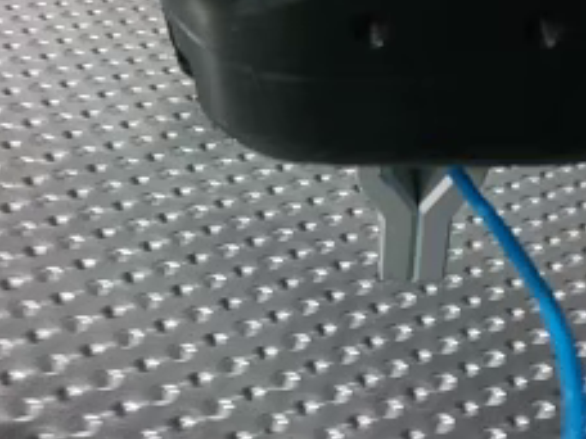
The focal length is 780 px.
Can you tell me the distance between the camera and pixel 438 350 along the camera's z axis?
0.318 meters

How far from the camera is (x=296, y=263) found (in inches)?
13.55

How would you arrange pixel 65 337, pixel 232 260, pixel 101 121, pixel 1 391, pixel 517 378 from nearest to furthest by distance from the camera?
pixel 1 391 → pixel 65 337 → pixel 517 378 → pixel 232 260 → pixel 101 121

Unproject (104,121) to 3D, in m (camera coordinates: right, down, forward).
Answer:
(-0.094, -0.049, 0.399)

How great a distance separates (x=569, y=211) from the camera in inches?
16.25

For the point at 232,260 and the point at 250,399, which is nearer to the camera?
the point at 250,399

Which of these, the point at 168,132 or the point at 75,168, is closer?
the point at 75,168

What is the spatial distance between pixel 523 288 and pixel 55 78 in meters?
0.262

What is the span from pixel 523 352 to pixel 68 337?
0.182 m

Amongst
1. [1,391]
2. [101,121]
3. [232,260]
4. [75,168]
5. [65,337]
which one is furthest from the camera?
[101,121]

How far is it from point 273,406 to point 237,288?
0.194 ft

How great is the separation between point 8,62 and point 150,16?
99 mm

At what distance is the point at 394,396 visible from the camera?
29.6 centimetres

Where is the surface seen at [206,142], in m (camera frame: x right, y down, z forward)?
(-0.044, -0.039, 0.401)

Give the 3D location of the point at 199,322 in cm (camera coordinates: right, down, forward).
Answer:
(-3.6, 4.0, 30.8)

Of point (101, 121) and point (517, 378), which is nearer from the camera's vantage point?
point (517, 378)

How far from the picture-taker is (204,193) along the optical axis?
1.212 feet

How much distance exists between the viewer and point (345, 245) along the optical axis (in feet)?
1.180

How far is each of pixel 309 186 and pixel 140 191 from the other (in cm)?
8.2

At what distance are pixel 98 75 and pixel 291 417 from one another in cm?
23.3

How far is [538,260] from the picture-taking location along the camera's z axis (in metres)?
0.374

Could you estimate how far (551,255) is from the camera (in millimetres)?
380

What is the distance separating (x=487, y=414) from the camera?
297 mm
